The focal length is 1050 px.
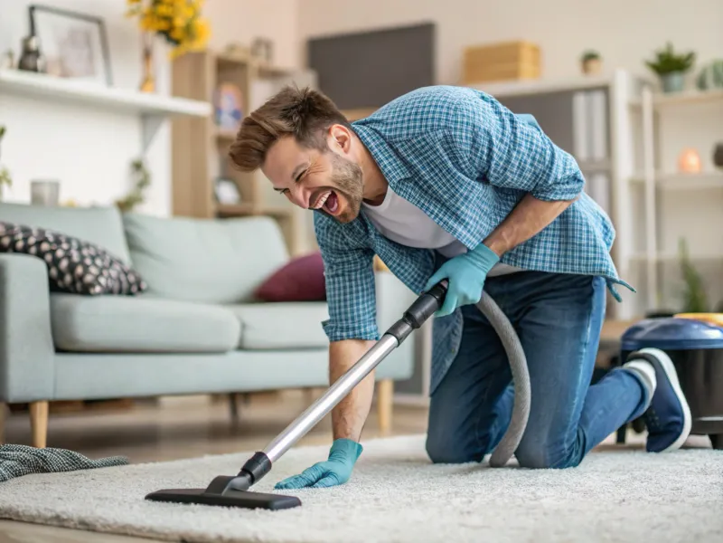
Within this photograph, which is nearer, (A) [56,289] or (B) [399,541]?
(B) [399,541]

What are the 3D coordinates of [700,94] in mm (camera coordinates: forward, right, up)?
(5438, 1753, 913)

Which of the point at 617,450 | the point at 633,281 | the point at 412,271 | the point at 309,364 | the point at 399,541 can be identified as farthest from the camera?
the point at 633,281

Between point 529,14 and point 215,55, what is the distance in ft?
6.13

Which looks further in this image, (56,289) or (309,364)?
(309,364)

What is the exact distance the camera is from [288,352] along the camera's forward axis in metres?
3.54

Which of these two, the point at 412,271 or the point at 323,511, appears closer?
the point at 323,511

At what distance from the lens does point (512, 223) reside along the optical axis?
2025mm

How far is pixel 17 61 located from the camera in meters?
4.32

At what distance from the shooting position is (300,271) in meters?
3.83

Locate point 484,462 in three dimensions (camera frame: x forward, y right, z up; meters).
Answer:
(2.45, 0.29, -0.44)

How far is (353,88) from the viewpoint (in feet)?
21.8

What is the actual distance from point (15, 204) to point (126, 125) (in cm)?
148

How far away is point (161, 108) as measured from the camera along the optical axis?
15.6 ft

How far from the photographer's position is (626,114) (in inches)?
224

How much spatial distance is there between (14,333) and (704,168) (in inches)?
161

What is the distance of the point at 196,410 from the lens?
192 inches

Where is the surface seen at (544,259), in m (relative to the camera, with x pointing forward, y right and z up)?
(2.13, 0.37, 0.02)

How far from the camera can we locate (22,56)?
13.9 feet

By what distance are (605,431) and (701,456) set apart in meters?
0.28

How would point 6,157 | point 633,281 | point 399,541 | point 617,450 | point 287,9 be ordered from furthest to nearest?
point 287,9
point 633,281
point 6,157
point 617,450
point 399,541

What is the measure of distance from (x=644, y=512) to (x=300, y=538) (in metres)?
0.55

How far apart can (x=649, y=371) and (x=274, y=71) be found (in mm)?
4223
